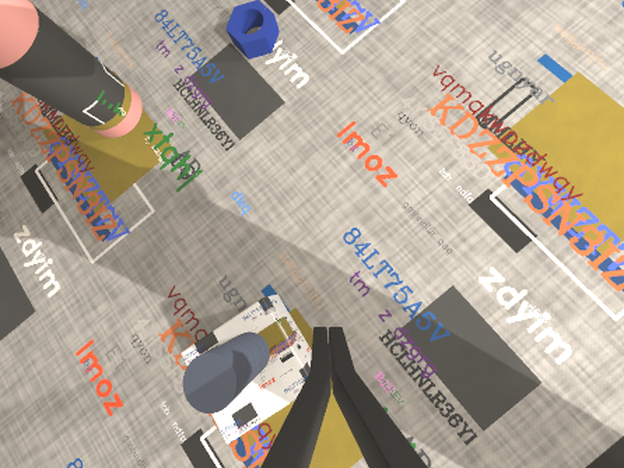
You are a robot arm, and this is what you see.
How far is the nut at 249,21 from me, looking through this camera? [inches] I'd estimate 11.1 inches.
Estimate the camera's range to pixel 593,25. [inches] I'd say 9.9 inches.
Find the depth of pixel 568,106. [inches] About 9.6 inches.
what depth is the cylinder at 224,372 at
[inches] Approximately 5.9 inches.
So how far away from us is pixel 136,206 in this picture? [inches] The depth is 11.1 inches.
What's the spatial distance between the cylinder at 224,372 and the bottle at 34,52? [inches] I'd say 9.1 inches.
